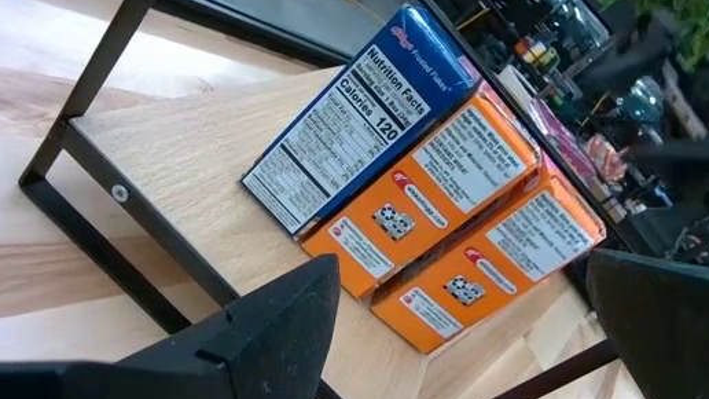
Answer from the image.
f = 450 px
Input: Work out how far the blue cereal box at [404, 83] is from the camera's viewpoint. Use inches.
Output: 6.9 in.
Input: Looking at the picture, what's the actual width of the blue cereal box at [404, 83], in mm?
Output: 41 mm.
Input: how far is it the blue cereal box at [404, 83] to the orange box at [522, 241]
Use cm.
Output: 8.5 cm.
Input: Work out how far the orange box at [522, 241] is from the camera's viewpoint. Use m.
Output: 0.197 m.
